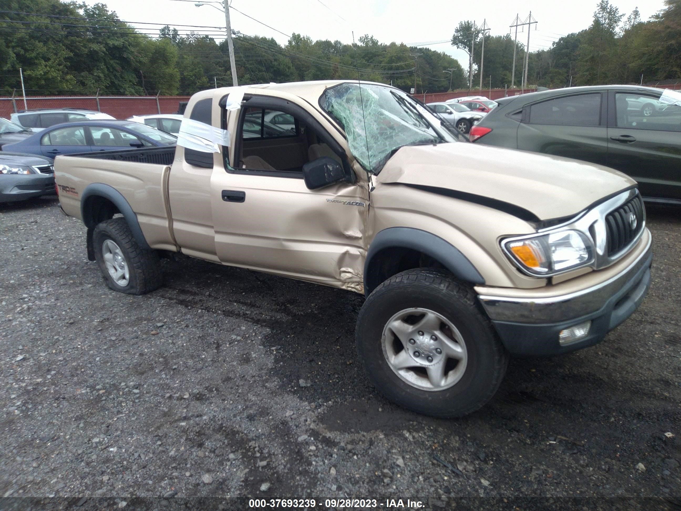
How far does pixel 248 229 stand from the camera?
346cm

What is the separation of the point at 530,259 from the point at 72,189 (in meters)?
4.41

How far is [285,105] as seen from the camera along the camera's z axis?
130 inches

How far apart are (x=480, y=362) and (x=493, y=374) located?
0.29 feet

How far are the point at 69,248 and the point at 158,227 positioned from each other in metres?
3.03

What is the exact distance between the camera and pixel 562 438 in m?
2.51

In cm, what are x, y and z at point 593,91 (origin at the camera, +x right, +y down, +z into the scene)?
(312, -202, 600)

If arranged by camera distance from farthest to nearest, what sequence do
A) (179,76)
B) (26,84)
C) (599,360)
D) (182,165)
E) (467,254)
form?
(179,76)
(26,84)
(182,165)
(599,360)
(467,254)

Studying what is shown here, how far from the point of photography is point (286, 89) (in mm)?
3414

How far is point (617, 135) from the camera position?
5.76 metres

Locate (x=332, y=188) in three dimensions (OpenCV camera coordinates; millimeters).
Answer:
(-49, -423, 3061)

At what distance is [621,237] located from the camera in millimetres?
2553

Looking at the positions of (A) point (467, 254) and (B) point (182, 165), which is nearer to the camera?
(A) point (467, 254)

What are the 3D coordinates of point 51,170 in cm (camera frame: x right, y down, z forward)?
(-551, -161, 927)

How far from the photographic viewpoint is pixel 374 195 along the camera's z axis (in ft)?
9.37

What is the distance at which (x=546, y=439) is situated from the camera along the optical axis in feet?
8.23

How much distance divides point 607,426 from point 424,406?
96 cm

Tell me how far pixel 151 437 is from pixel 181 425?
169 millimetres

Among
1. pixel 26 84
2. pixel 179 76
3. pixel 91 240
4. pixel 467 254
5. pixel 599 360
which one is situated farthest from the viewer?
pixel 179 76

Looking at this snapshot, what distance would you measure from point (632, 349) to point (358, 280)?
1.93 m

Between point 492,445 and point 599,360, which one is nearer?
point 492,445

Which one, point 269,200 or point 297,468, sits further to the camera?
point 269,200

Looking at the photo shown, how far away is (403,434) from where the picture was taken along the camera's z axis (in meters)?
2.60
